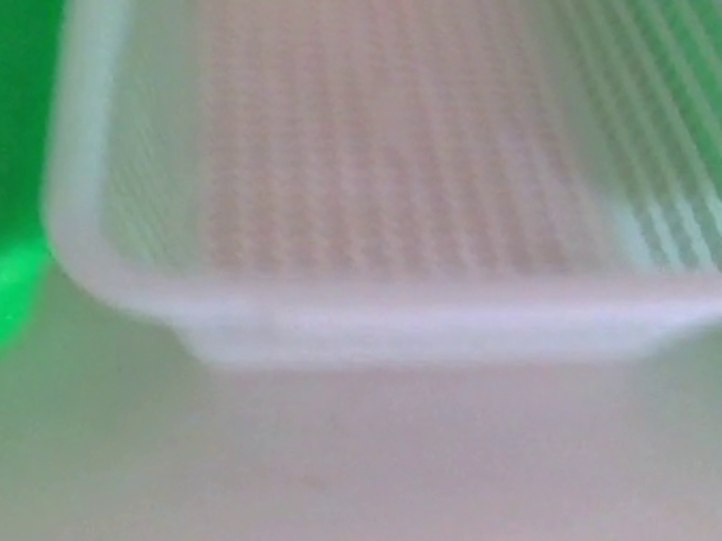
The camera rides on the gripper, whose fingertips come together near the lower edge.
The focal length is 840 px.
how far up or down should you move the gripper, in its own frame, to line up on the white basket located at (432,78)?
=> 4.6 centimeters down
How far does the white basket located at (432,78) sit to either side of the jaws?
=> 5.2 centimeters right
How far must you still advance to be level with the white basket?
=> 35.0 centimeters
